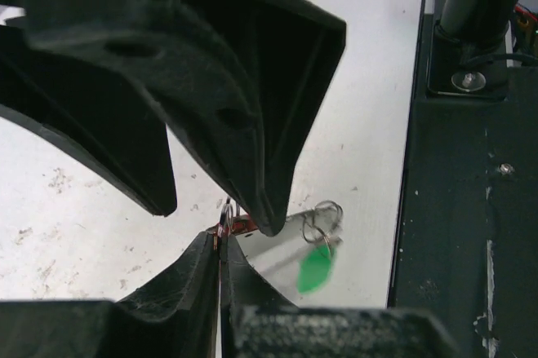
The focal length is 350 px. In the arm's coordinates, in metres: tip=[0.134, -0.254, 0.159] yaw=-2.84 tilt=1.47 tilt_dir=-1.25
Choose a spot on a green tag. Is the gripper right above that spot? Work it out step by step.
Green tag: pixel (317, 267)
Going straight down, the gripper lands at: (258, 327)
Error right in the image: about 0.049 m
Error up in the image: about 0.044 m
Image right, in the arm's axes = (cos(yaw), sin(yaw)) = (cos(-2.84), sin(-2.84)) = (-0.955, -0.297)
Image up, in the arm's axes = (-sin(yaw), cos(yaw)) = (0.297, -0.955)
Move = error right * image right + error up * image up = 0.049 * (-0.955, -0.297) + 0.044 * (0.297, -0.955) = (-0.034, -0.057) m
New position = tip + move = (0.134, -0.254) + (-0.034, -0.057) = (0.100, -0.311) m
Length of the move = sqrt((-0.034)^2 + (-0.057)^2) = 0.066 m
Lined up (within 0.02 m)? 0.066 >= 0.02, so no
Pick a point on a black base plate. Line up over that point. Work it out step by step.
Black base plate: pixel (491, 245)
Going straight down, the gripper lands at: (258, 327)
Error right in the image: about 0.184 m
Error up in the image: about 0.054 m
Image right, in the arm's axes = (cos(yaw), sin(yaw)) = (cos(-2.84), sin(-2.84)) = (-0.955, -0.297)
Image up, in the arm's axes = (-sin(yaw), cos(yaw)) = (0.297, -0.955)
Move = error right * image right + error up * image up = 0.184 * (-0.955, -0.297) + 0.054 * (0.297, -0.955) = (-0.160, -0.106) m
New position = tip + move = (0.134, -0.254) + (-0.160, -0.106) = (-0.026, -0.360) m
Length of the move = sqrt((-0.160)^2 + (-0.106)^2) = 0.192 m
Lined up to begin with (within 0.02 m)? 0.192 >= 0.02, so no
